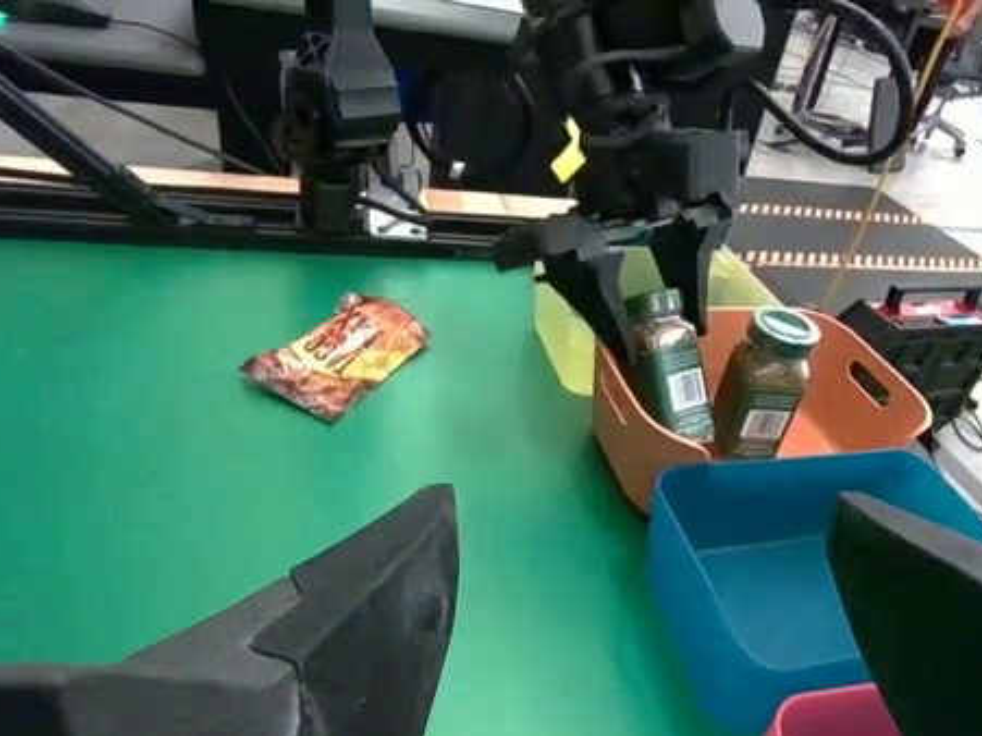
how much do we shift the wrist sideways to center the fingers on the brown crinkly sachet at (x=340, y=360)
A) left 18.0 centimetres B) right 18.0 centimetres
A)
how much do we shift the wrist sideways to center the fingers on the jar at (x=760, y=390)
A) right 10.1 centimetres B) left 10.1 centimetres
A)
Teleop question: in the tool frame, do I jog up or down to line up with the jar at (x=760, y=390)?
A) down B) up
A)
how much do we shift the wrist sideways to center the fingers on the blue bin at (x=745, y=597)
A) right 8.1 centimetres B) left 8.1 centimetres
A)
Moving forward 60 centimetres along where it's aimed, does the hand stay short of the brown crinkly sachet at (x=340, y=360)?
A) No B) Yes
A)
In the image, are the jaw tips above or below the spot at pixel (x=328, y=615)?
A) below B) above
B)
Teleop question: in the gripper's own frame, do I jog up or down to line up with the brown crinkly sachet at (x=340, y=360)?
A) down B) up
A)
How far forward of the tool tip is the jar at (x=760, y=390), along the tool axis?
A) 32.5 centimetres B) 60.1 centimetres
A)
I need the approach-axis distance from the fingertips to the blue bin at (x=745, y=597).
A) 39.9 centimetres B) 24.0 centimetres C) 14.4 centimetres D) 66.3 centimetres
B)
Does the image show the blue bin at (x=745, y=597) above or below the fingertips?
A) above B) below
B)
